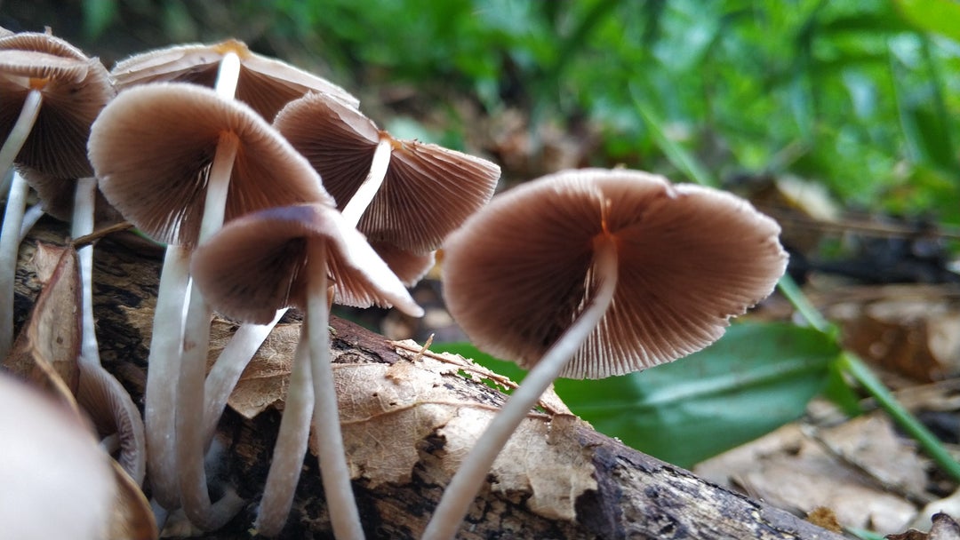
Q: Which one is more in the foreground, the curled dead leaf at pixel (460, 422) or the broad green leaf at pixel (700, 393)?
1: the curled dead leaf
2: the broad green leaf
A: 1
Q: How long is the white mushroom stem at pixel (199, 362), as best you can tell?
1: 0.01 metres
2: 0.05 metres
3: 0.03 metres
A: 2
Q: wondering how long the mushroom cap at pixel (656, 266) is
1: 0.01 metres
2: 0.05 metres
3: 0.02 metres
A: 2
Q: From the mushroom cap at pixel (656, 266), how far is the white mushroom stem at pixel (199, 362)?
1: 0.02 metres
2: 0.07 metres
3: 0.04 metres
A: 2
Q: How far does the mushroom cap at pixel (656, 266) lie from the point of view of this shot?
1: 0.13 metres
2: 0.08 metres
A: 1
